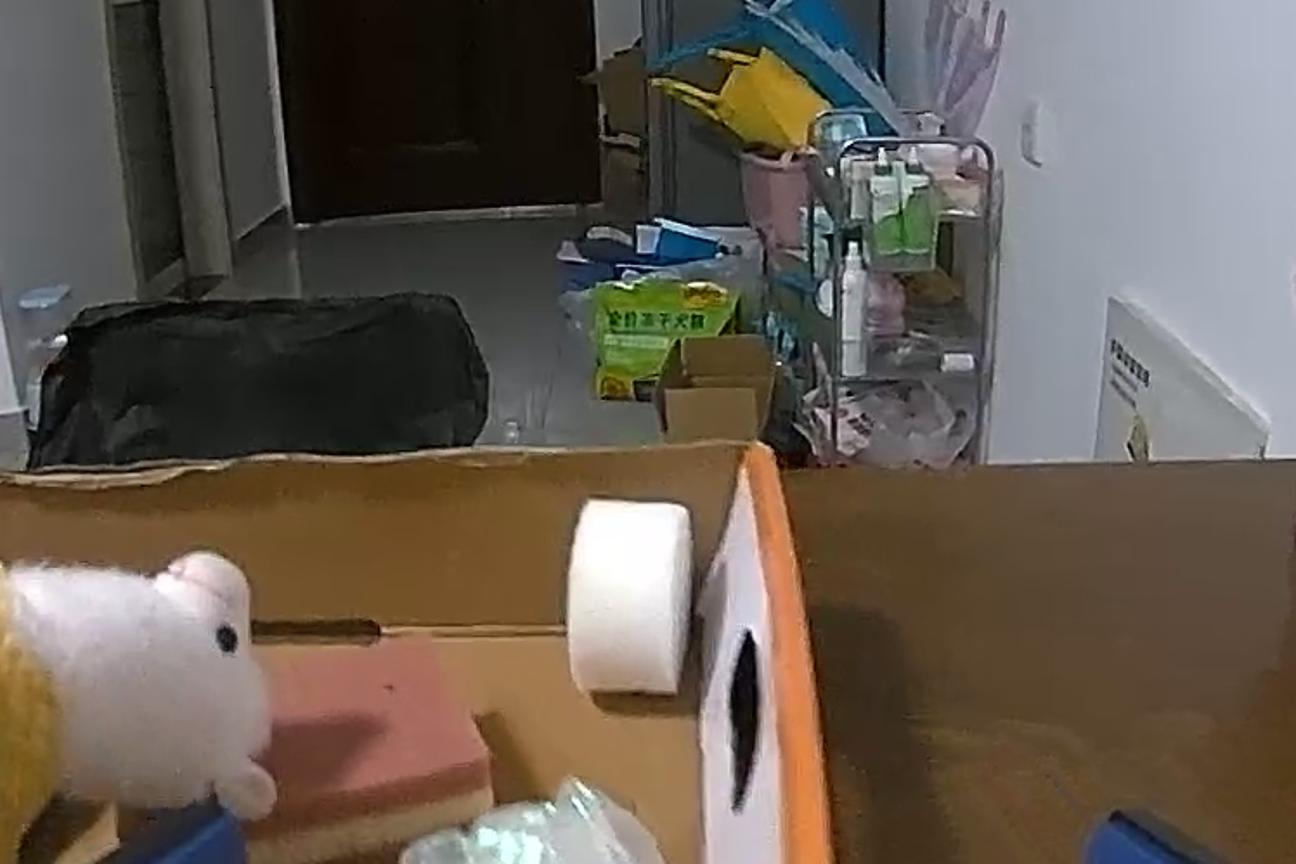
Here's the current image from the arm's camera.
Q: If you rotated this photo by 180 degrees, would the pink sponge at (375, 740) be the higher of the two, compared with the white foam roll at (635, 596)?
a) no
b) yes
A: b
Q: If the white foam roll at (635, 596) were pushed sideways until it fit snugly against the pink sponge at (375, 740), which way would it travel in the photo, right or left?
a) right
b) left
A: b
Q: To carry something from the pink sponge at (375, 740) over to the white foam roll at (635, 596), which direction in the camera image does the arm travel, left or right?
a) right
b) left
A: a
